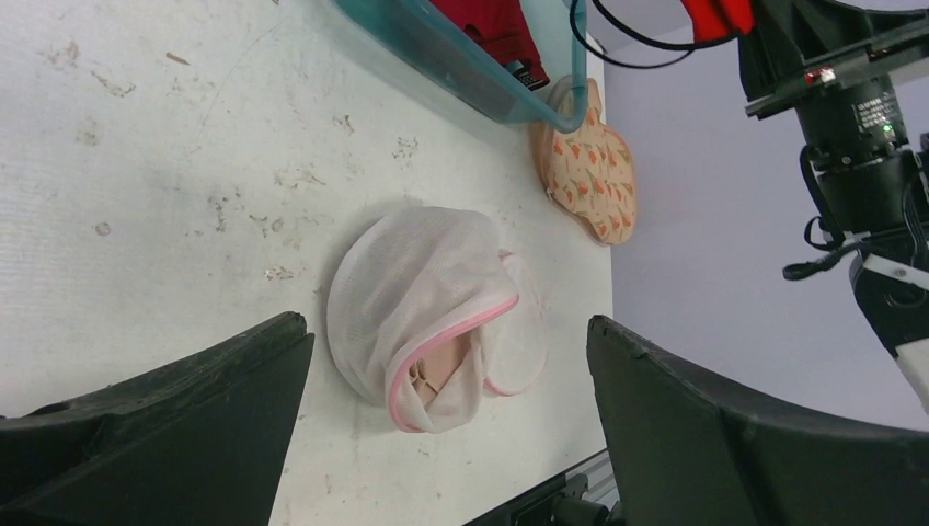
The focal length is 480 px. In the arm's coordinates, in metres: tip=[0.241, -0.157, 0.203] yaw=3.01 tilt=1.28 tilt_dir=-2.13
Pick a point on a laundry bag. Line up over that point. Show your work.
Laundry bag: at (434, 322)
Going straight down, the gripper lands at: (171, 331)
Gap right in the picture ~ 0.107 m
Gap up in the picture ~ 0.008 m
Picture right, in the arm's axes = (cos(yaw), sin(yaw)) = (cos(3.01), sin(3.01)) = (-0.991, 0.131)
Picture up, in the arm's axes = (-sin(yaw), cos(yaw)) = (-0.131, -0.991)
Move = gap right * picture right + gap up * picture up = 0.107 * (-0.991, 0.131) + 0.008 * (-0.131, -0.991) = (-0.107, 0.006) m
New position = tip + move = (0.241, -0.157) + (-0.107, 0.006) = (0.134, -0.151) m
Distance to move = sqrt((-0.107)**2 + 0.006**2) = 0.107 m
Lined up before moving (within 0.02 m)? 0.107 >= 0.02, so no
